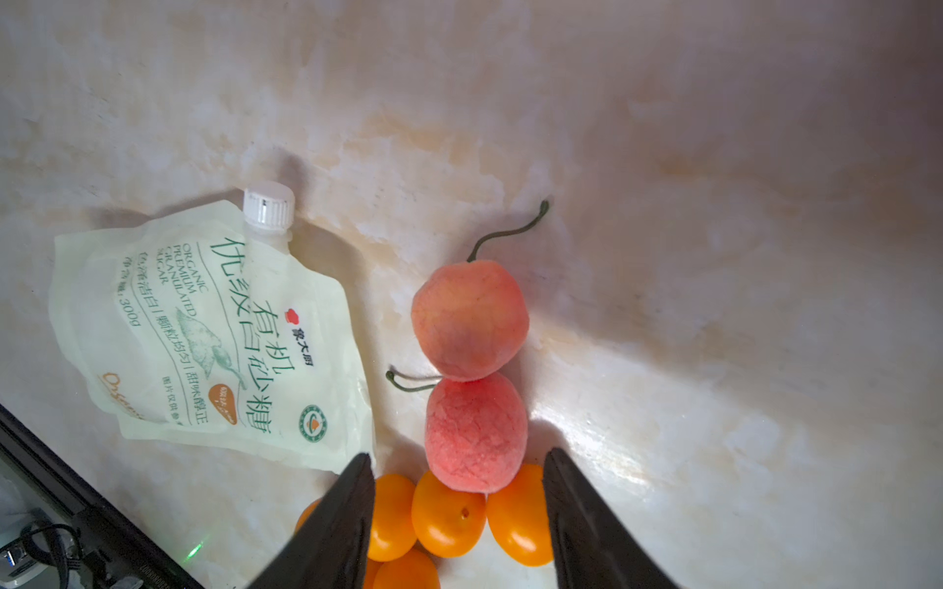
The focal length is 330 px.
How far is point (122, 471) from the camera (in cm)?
26.6
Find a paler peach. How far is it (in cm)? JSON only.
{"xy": [469, 318], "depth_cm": 10.4}
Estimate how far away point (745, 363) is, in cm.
11.4
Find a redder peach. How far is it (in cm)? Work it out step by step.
Location: (475, 433)
Endpoints: (425, 433), (528, 433)
Size in pixels = 528 − 425 = 103 px
True size ≈ 3.7 cm
Distance = focal length × true size ÷ size in pixels = 330 × 3.7 ÷ 103 = 11.9 cm
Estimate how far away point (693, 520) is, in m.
0.129
